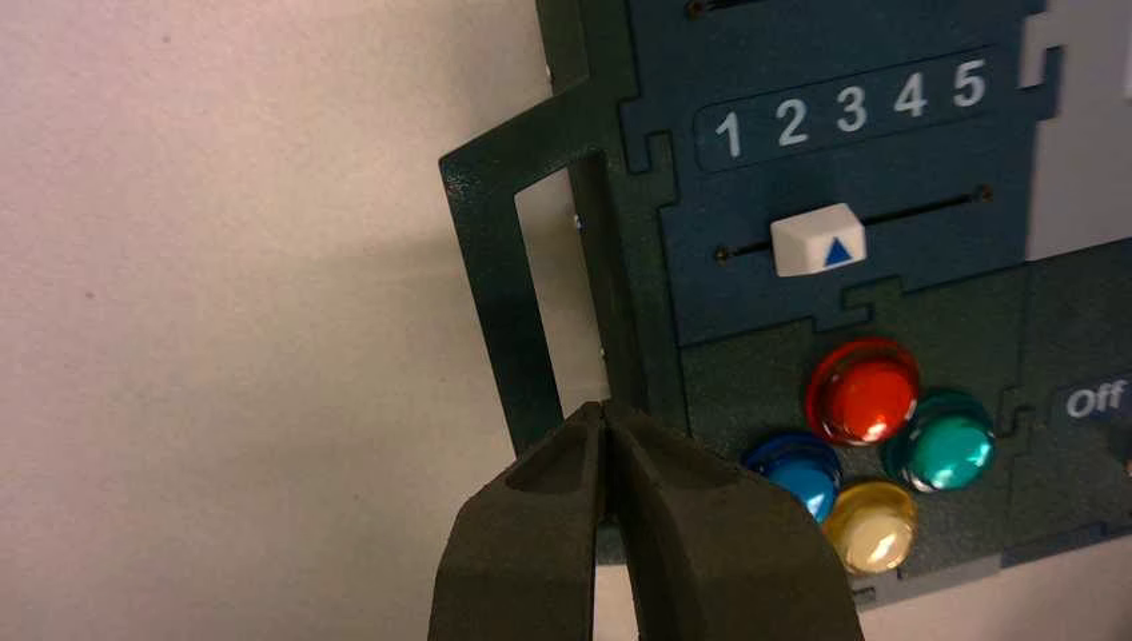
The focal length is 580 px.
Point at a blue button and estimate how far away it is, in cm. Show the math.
Pixel: (792, 460)
Opposite edges: (767, 441), (837, 494)
Apparent size = sqrt((837 - 767)**2 + (494 - 441)**2) = 88 px
Real size ~ 2.5 cm
Distance = focal length * real size / apparent size = 580 * 2.5 / 88 = 16.5 cm
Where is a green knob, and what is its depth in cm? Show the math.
Pixel: (937, 454)
Opposite edges: (912, 485), (979, 405)
Apparent size = sqrt((979 - 912)**2 + (485 - 405)**2) = 104 px
Real size ~ 3.0 cm
Distance = focal length * real size / apparent size = 580 * 3.0 / 104 = 16.7 cm
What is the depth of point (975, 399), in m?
0.164
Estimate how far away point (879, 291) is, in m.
0.148
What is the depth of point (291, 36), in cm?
15.3
